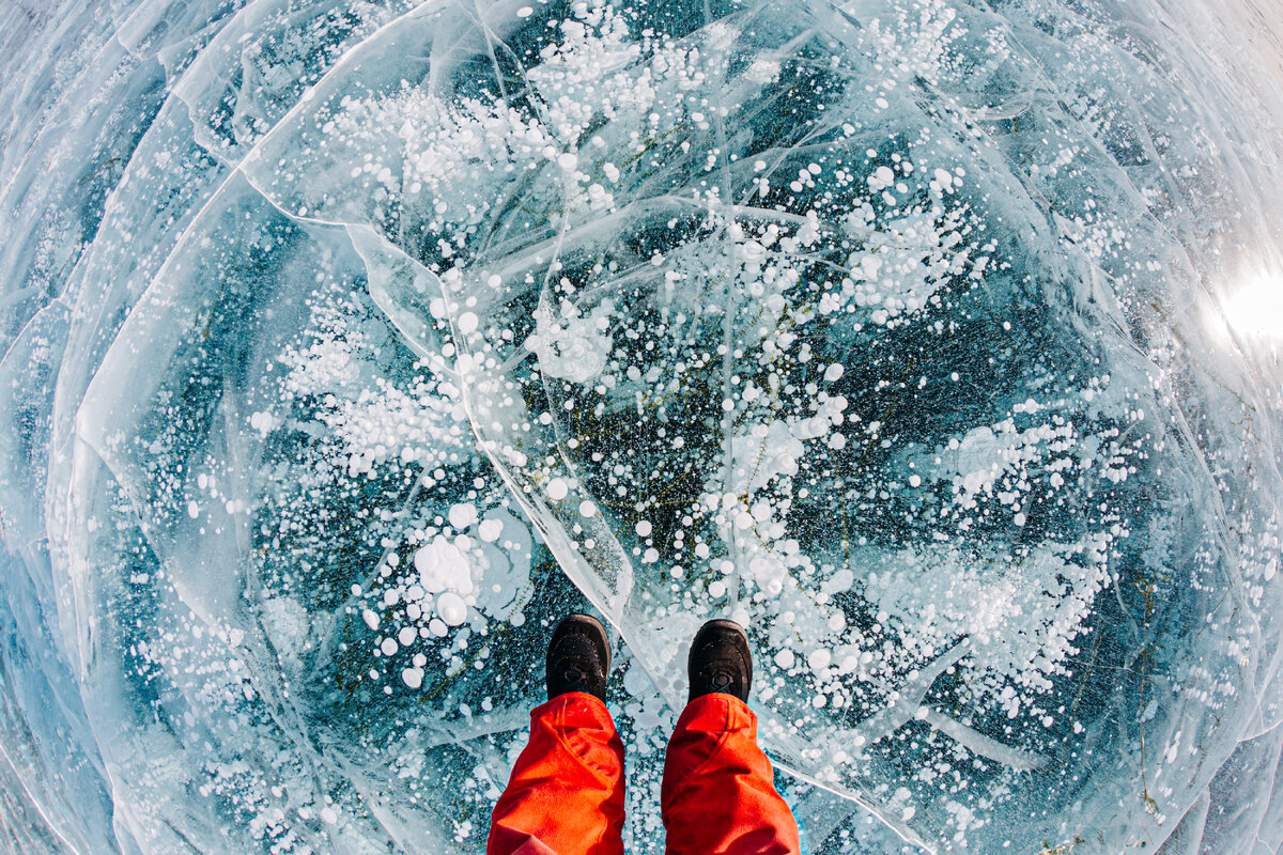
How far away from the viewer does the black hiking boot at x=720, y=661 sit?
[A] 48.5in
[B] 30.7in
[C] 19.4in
A
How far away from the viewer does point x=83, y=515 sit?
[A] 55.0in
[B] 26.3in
A
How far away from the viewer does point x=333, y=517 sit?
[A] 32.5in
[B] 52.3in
B
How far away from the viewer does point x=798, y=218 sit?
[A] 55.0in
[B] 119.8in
A
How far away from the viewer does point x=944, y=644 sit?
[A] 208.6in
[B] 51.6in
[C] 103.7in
B
